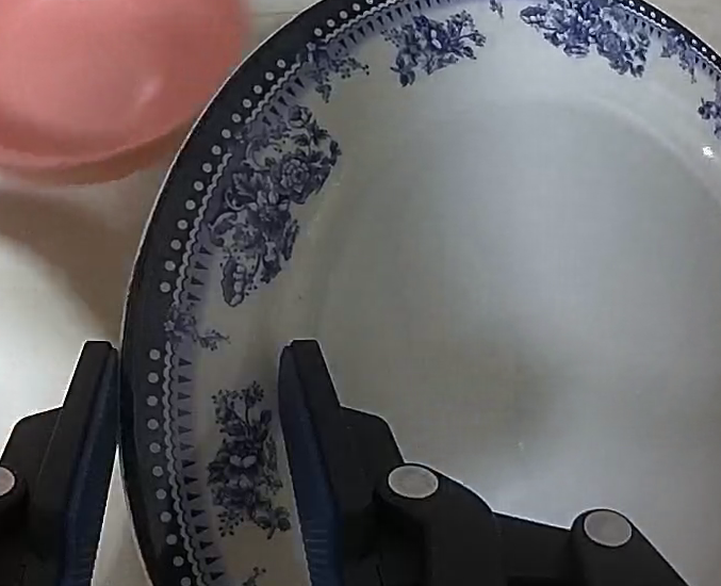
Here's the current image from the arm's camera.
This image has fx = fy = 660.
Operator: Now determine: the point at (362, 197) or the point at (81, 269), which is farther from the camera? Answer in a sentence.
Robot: In terms of distance to the camera, between the point at (362, 197) and the point at (81, 269) the larger belongs to the point at (81, 269).
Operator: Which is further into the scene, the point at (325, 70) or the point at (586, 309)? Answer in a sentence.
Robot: Of the point at (325, 70) and the point at (586, 309), the camera is farther from the point at (586, 309).
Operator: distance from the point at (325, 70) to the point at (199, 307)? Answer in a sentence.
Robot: The direct distance between the point at (325, 70) and the point at (199, 307) works out to 5.4 centimetres.
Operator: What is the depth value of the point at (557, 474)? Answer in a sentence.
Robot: From where the picture was taken, the point at (557, 474) is about 14.3 centimetres away.
